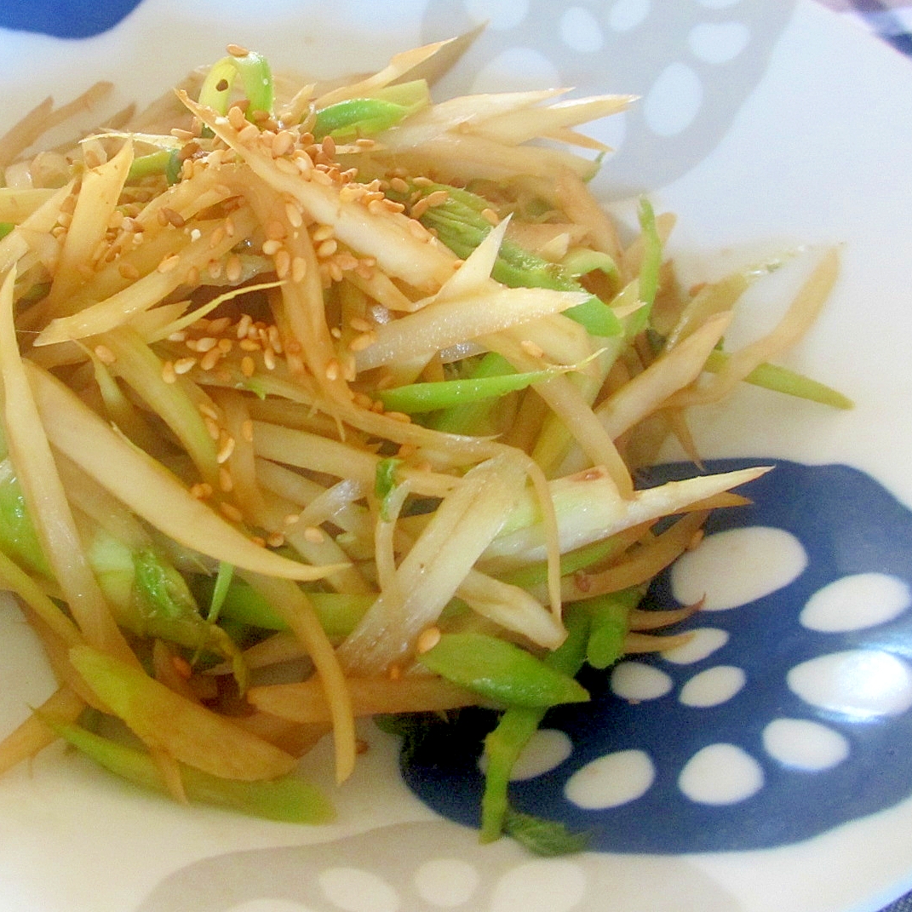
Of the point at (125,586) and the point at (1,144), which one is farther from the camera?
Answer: the point at (1,144)
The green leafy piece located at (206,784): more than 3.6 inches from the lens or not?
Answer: yep
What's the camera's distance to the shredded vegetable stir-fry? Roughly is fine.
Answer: about 8 inches
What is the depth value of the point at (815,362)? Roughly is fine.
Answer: about 8 inches
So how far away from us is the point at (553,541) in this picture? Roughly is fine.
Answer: about 7 inches
